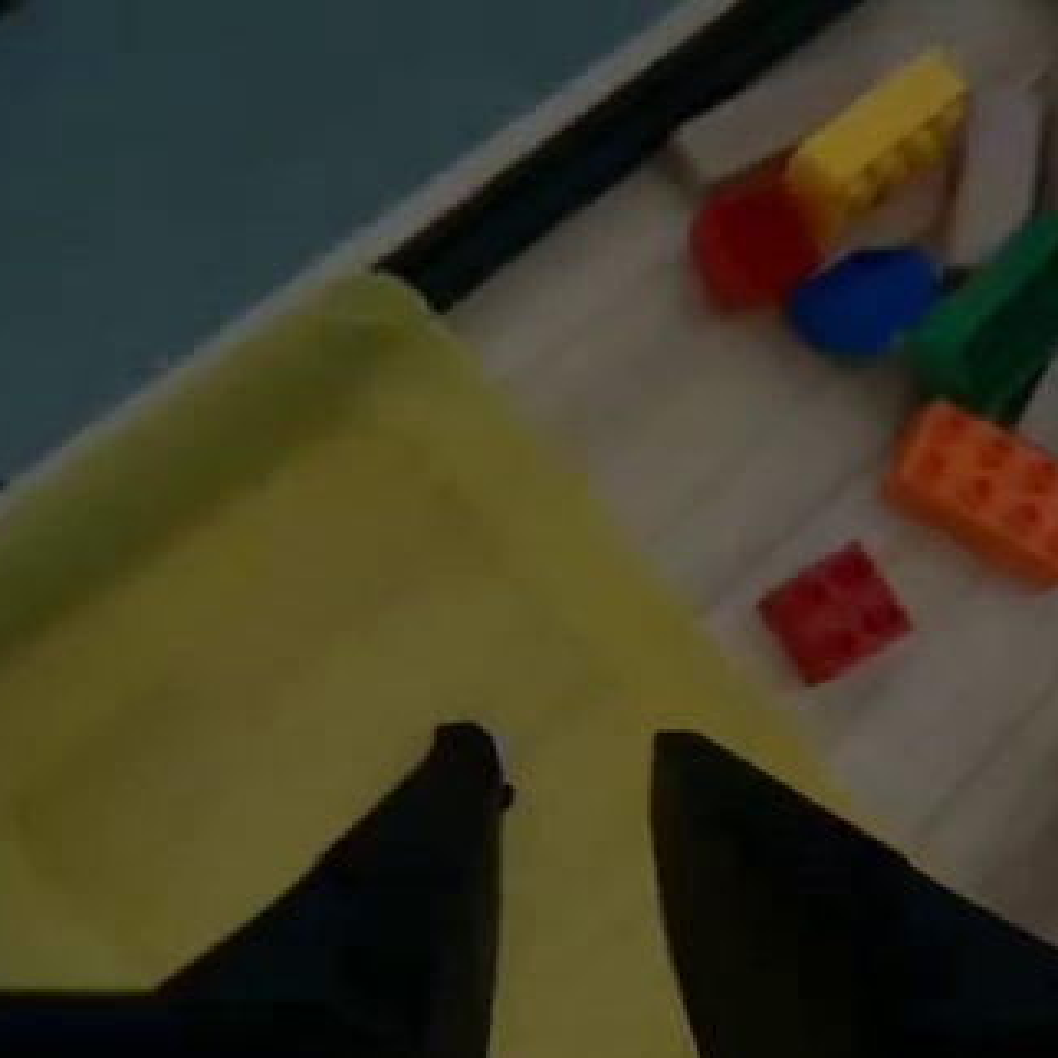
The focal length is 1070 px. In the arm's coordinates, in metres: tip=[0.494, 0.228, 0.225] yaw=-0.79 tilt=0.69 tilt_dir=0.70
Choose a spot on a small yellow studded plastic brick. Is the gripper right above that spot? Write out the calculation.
Small yellow studded plastic brick: pixel (888, 136)
Going straight down, the gripper lands at: (477, 907)
Gap right in the picture ≈ 0.131 m
Gap up in the picture ≈ 0.242 m
Picture right, in the arm's axes = (cos(yaw), sin(yaw)) = (cos(-0.79), sin(-0.79)) = (0.704, -0.710)
Picture up, in the arm's axes = (-sin(yaw), cos(yaw)) = (0.710, 0.704)
Move = gap right × picture right + gap up × picture up = 0.131 × (0.704, -0.710) + 0.242 × (0.710, 0.704) = (0.264, 0.077) m
Goal = tip + move = (0.494, 0.228) + (0.264, 0.077) = (0.758, 0.305) m
Distance to move = √(0.264² + 0.077²) = 0.275 m
Lined up (within 0.02 m)? 0.275 ≥ 0.02, so no
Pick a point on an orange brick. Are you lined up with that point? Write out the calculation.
Orange brick: pixel (977, 481)
Going straight down, the gripper lands at: (477, 907)
Gap right in the picture ≈ 0.154 m
Gap up in the picture ≈ 0.127 m
Picture right, in the arm's axes = (cos(yaw), sin(yaw)) = (cos(-0.79), sin(-0.79)) = (0.704, -0.710)
Picture up, in the arm's axes = (-sin(yaw), cos(yaw)) = (0.710, 0.704)
Move = gap right × picture right + gap up × picture up = 0.154 × (0.704, -0.710) + 0.127 × (0.710, 0.704) = (0.199, -0.020) m
Goal = tip + move = (0.494, 0.228) + (0.199, -0.020) = (0.693, 0.208) m
Distance to move = √(0.199² + (-0.020)²) = 0.200 m
Lined up (within 0.02 m)? 0.200 ≥ 0.02, so no
